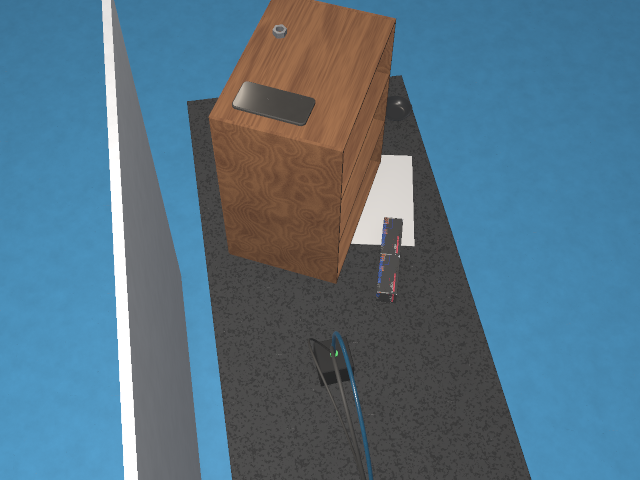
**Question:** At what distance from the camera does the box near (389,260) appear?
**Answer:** approximately 1.93m

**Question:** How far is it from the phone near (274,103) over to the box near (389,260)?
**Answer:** approximately 0.51m

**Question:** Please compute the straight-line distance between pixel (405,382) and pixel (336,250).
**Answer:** approximately 0.32m

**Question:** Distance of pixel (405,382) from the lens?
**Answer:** approximately 1.81m

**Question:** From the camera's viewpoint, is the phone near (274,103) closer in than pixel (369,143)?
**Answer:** yes

